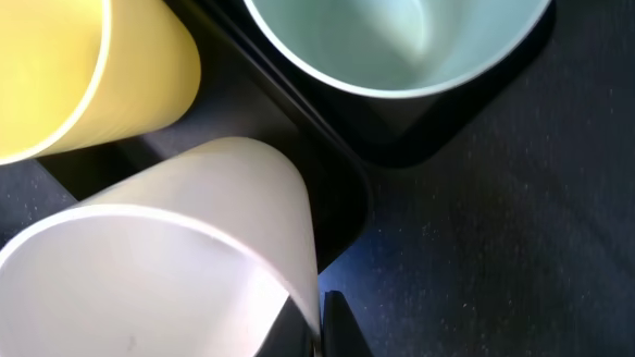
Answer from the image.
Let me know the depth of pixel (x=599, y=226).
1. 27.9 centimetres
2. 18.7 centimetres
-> 2. 18.7 centimetres
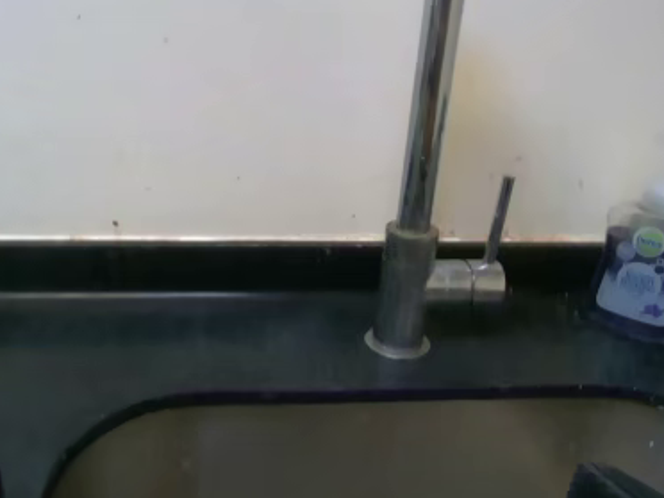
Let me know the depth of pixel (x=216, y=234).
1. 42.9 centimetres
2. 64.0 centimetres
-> 1. 42.9 centimetres
